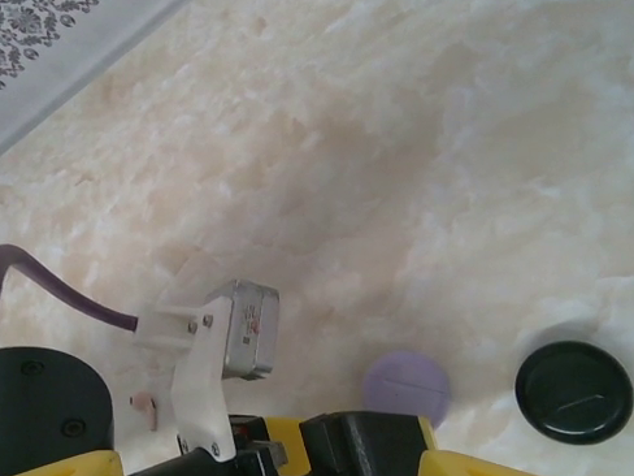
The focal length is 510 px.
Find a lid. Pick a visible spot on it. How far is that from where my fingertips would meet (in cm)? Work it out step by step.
Where the fingertips would meet: at (271, 475), depth ~ 9.3 cm
Lid: at (574, 393), depth ~ 23.7 cm
Ahead = object depth - fingertip depth = 23.7 - 9.3 = 14.4 cm
Right of the fingertips ~ 14.3 cm
Down from the fingertips ~ 1.7 cm
Straight-line distance = sqrt(ahead**2 + right**2 + down**2) = sqrt(14.4**2 + 14.3**2 + 1.7**2) = 20.4 cm
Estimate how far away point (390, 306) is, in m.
0.31
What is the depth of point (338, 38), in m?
0.38
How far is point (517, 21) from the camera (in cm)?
31.1
